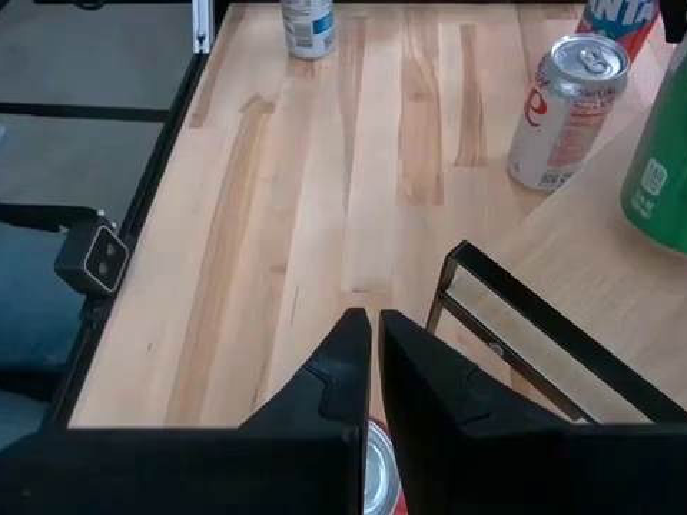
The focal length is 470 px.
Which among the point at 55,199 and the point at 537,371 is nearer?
the point at 537,371

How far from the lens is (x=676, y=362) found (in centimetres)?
19.5

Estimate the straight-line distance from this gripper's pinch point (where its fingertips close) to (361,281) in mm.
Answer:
277

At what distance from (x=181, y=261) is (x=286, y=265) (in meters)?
0.094

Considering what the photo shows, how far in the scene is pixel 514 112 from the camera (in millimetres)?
483

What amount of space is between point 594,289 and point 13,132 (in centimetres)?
210.3

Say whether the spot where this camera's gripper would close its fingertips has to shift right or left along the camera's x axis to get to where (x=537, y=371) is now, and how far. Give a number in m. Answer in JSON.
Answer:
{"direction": "right", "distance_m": 0.072}

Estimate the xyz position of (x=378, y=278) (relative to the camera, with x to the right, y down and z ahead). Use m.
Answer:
(0.029, 0.017, 0.388)

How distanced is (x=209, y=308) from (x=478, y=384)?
0.337 metres

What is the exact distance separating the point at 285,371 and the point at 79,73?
6.771 ft

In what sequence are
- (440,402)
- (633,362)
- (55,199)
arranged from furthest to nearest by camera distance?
1. (55,199)
2. (633,362)
3. (440,402)

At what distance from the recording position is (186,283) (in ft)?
1.288

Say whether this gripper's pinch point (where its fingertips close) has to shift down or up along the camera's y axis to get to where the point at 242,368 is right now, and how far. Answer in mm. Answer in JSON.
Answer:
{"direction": "down", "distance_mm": 67}

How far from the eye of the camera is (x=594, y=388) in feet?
0.628

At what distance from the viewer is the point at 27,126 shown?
68.64 inches

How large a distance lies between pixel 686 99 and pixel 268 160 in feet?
1.172

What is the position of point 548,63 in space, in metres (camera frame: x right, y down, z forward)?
(0.152, -0.143, 0.341)

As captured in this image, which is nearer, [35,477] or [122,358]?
[35,477]

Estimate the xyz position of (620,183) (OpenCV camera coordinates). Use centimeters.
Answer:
(14.6, -3.9, 24.5)

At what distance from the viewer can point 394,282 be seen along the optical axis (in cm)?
38.5

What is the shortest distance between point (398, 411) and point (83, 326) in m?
0.363

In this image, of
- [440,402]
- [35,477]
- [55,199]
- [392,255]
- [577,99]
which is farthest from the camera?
[55,199]

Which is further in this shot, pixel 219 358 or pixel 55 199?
pixel 55 199

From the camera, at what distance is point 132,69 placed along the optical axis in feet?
6.246

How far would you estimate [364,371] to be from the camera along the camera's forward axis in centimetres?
7.5

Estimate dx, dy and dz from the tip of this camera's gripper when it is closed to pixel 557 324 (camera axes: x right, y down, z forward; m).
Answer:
(0.069, 0.007, 0.062)

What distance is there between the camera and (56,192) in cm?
155.7
